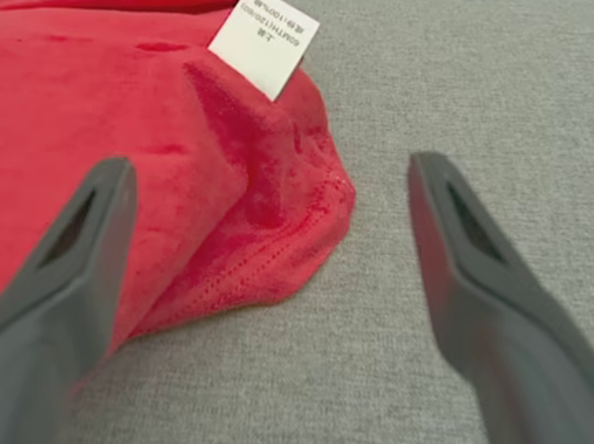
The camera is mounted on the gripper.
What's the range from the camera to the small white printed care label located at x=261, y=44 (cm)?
20.9
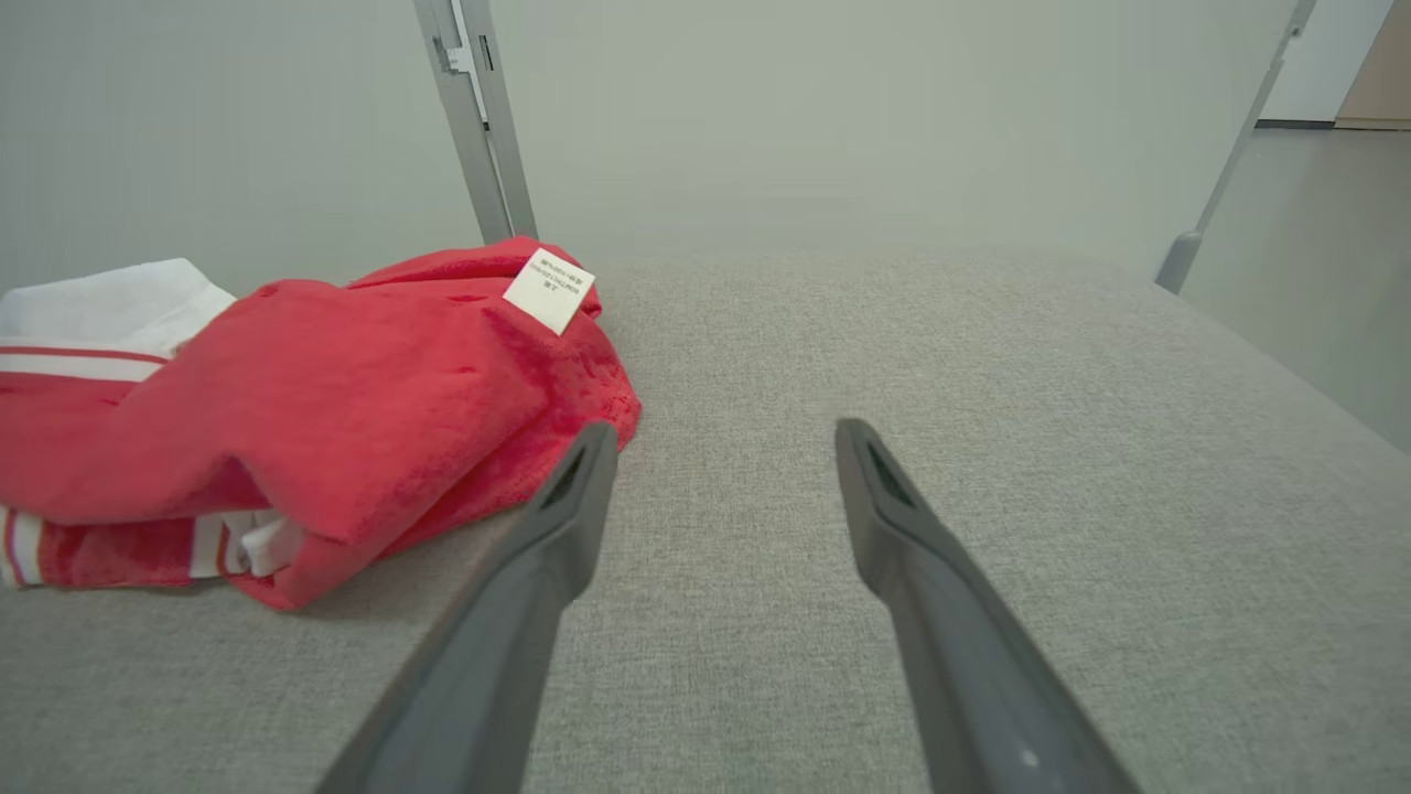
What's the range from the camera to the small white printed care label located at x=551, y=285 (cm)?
22.2
